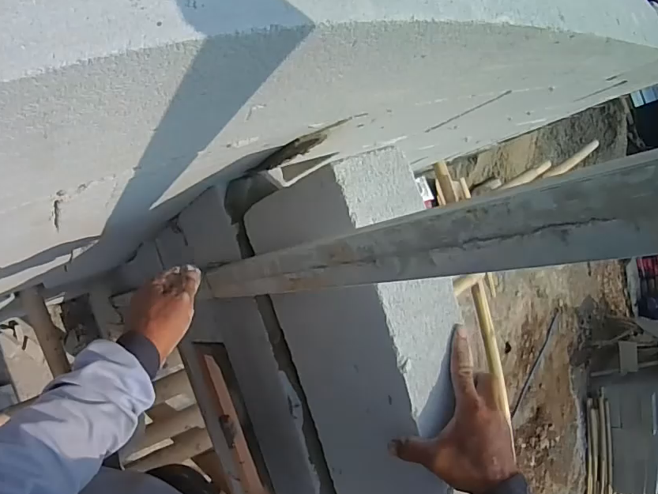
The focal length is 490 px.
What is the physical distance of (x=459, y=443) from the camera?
1.318 ft

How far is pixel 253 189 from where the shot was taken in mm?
611

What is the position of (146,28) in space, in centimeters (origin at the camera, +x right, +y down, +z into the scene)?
(-6.9, -9.2, 17.7)

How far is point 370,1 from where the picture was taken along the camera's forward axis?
243mm

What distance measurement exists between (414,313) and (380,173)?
13.1cm

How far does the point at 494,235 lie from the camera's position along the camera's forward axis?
0.769 ft

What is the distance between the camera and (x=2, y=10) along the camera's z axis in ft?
0.478

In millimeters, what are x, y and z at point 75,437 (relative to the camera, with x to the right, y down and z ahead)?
(-183, 144, 308)

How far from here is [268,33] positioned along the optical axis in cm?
21.1

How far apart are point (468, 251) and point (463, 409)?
23.4cm

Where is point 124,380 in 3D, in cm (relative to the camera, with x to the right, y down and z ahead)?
(-16.5, 10.9, 36.3)

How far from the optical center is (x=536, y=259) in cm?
21.8

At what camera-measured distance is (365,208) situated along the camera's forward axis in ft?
1.422

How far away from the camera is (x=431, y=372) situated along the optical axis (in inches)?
17.71
